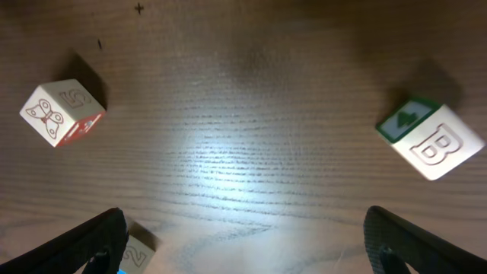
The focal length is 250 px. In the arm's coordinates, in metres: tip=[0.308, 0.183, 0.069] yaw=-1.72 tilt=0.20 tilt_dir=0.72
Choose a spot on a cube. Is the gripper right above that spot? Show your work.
Cube: at (62, 110)
Going straight down, the gripper lands at: (259, 151)
Gap right in the image ≈ -0.121 m
Gap up in the image ≈ 0.031 m
Image right, in the arm's axes = (cos(yaw), sin(yaw)) = (cos(-1.72), sin(-1.72)) = (-0.149, -0.989)
Image up, in the arm's axes = (-sin(yaw), cos(yaw)) = (0.989, -0.149)
Move = gap right × image right + gap up × image up = -0.121 × (-0.149, -0.989) + 0.031 × (0.989, -0.149) = (0.049, 0.115) m
New position = tip + move = (0.308, 0.183) + (0.049, 0.115) = (0.357, 0.298) m
Length of the move = √(0.049² + 0.115²) = 0.125 m
Lined up (within 0.02 m)? 0.125 ≥ 0.02, so no
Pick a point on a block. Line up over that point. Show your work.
Block: at (138, 253)
Going straight down, the gripper lands at: (259, 151)
Gap right in the image ≈ -0.101 m
Gap up in the image ≈ -0.097 m
Image right, in the arm's axes = (cos(yaw), sin(yaw)) = (cos(-1.72), sin(-1.72)) = (-0.149, -0.989)
Image up, in the arm's axes = (-sin(yaw), cos(yaw)) = (0.989, -0.149)
Move = gap right × image right + gap up × image up = -0.101 × (-0.149, -0.989) + (-0.097) × (0.989, -0.149) = (-0.081, 0.114) m
New position = tip + move = (0.308, 0.183) + (-0.081, 0.114) = (0.227, 0.297) m
Length of the move = √((-0.081)² + 0.114²) = 0.140 m
Lined up already (within 0.02 m)? 0.140 ≥ 0.02, so no
